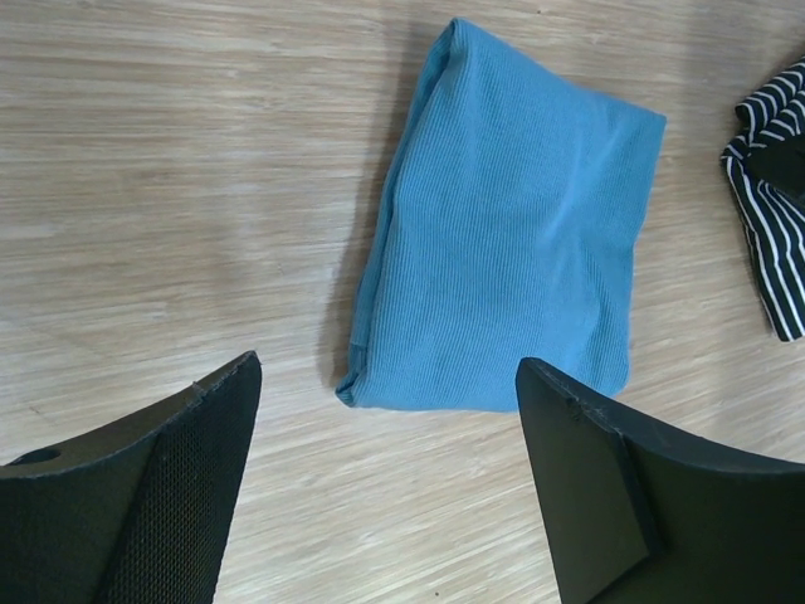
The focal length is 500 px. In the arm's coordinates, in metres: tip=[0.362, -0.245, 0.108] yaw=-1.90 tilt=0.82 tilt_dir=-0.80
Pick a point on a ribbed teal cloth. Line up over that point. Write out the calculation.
Ribbed teal cloth: pixel (516, 200)
Going straight down, the gripper lands at: (305, 313)
Offset right in the image ≈ 0.094 m
Offset up in the image ≈ 0.053 m
Image right, in the arm's axes = (cos(yaw), sin(yaw)) = (cos(-1.90), sin(-1.90)) = (-0.323, -0.946)
Image up, in the arm's axes = (-sin(yaw), cos(yaw)) = (0.946, -0.323)
Move = offset right · image right + offset up · image up = 0.094 · (-0.323, -0.946) + 0.053 · (0.946, -0.323) = (0.020, -0.106) m
Target = tip + move = (0.362, -0.245) + (0.020, -0.106) = (0.382, -0.351) m
Distance to move = √(0.020² + (-0.106)²) = 0.108 m
Lined up before the move (within 0.02 m)? 0.108 ≥ 0.02, so no
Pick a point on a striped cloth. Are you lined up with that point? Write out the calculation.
Striped cloth: pixel (772, 112)
Going straight down, the gripper lands at: (305, 313)
Offset right in the image ≈ 0.326 m
Offset up in the image ≈ 0.119 m
Image right, in the arm's axes = (cos(yaw), sin(yaw)) = (cos(-1.90), sin(-1.90)) = (-0.323, -0.946)
Image up, in the arm's axes = (-sin(yaw), cos(yaw)) = (0.946, -0.323)
Move = offset right · image right + offset up · image up = 0.326 · (-0.323, -0.946) + 0.119 · (0.946, -0.323) = (0.007, -0.347) m
Target = tip + move = (0.362, -0.245) + (0.007, -0.347) = (0.369, -0.592) m
Distance to move = √(0.007² + (-0.347)²) = 0.347 m
Lined up (within 0.02 m)? 0.347 ≥ 0.02, so no
